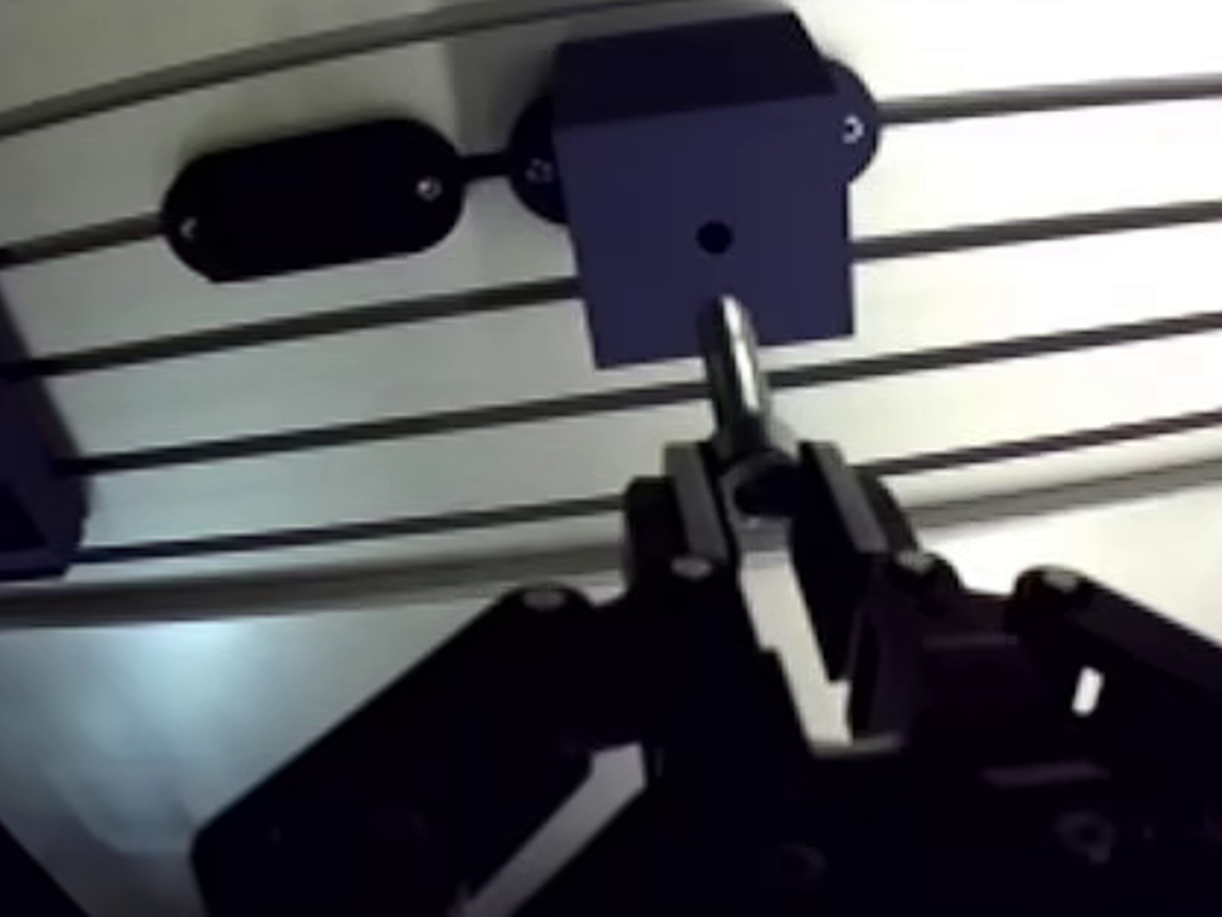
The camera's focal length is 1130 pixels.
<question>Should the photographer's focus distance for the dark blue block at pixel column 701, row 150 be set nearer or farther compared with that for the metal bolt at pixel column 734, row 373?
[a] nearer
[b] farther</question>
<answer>b</answer>
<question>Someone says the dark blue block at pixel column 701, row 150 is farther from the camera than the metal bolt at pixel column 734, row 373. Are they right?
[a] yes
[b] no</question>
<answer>a</answer>
